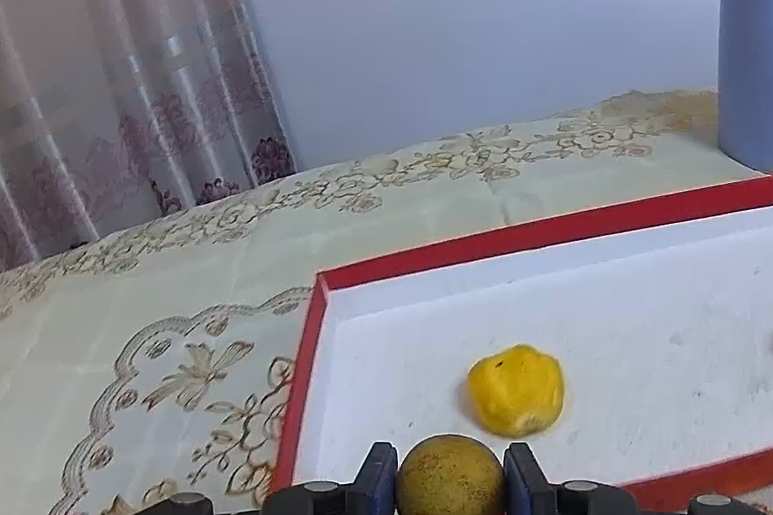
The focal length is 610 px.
1. If the camera focused exactly on the round yellowish fruit @ (516, 389), would the round brownish-yellow fruit @ (447, 481) be blurred because it lies behind the focus or in front of the focus?
(A) behind the focus (B) in front of the focus
(B) in front of the focus
2. Suppose the right side of the image were blacked out. Would the part of the red-rimmed white tray @ (674, 308) be hidden?
(A) no (B) yes
(B) yes
